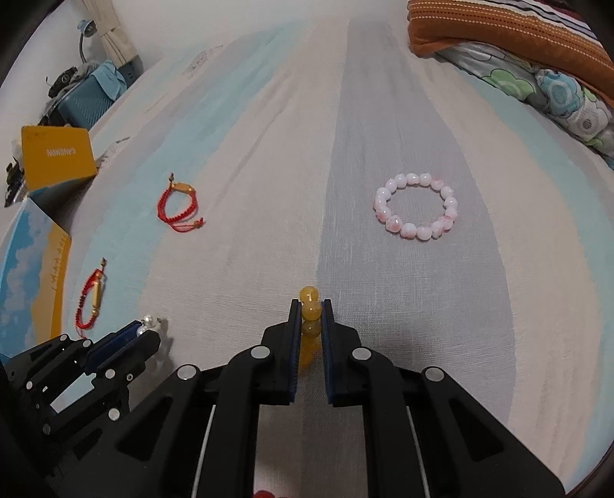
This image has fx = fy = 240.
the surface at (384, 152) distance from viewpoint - 22 cm.
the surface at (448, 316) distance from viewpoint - 14 cm.
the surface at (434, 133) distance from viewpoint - 24 cm.
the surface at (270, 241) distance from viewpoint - 18 cm.
